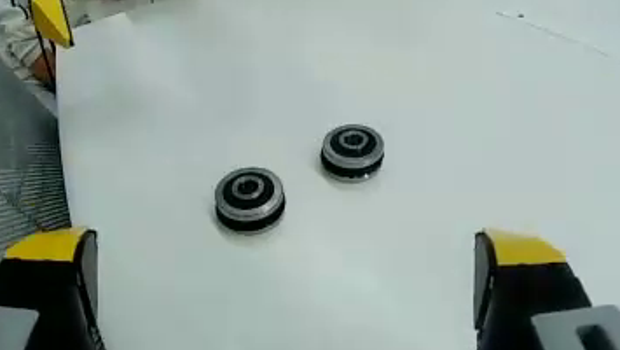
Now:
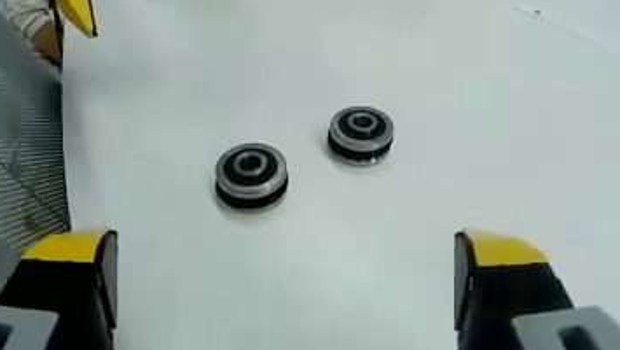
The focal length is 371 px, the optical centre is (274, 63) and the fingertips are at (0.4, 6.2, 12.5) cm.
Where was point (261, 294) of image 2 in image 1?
[265, 310]
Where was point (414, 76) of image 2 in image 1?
[402, 89]
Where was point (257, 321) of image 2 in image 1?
[263, 335]
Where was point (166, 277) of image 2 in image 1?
[171, 298]
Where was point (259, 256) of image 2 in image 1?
[260, 275]
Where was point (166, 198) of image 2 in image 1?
[167, 224]
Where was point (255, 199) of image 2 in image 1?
[254, 221]
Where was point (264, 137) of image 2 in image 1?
[259, 161]
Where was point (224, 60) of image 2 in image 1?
[214, 85]
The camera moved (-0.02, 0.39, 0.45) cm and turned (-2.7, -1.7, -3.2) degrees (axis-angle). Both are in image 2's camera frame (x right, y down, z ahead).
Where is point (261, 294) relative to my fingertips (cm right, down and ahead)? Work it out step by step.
Match in image 1: (265, 310)
Lens distortion: too large to triangulate
Depth ≈ 15.3 cm
Right of the camera ≈ -0.7 cm
Down from the camera ≈ 11.1 cm
Offset = (right, down, depth) − fingertips = (-0.7, 11.1, 15.3) − (0.4, 6.2, 12.5) = (-1.1, 4.9, 2.8) cm
Is that point where the fingertips would close? no
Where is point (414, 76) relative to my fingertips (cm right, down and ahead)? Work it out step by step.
Match in image 1: (402, 89)
Lens distortion: small
Without the rotation = (402, 89) rotated by (2.7, 1.7, 3.2) degrees = (413, 79)
Disparity in y = 79 − 76 = 3 px, too small to triangulate
Depth ≈ 31.5 cm
Right of the camera ≈ 12.5 cm
Down from the camera ≈ 1.2 cm
Offset = (right, down, depth) − fingertips = (12.5, 1.2, 31.5) − (0.4, 6.2, 12.5) = (12.1, -5.0, 19.0) cm
Is that point where the fingertips would close? no
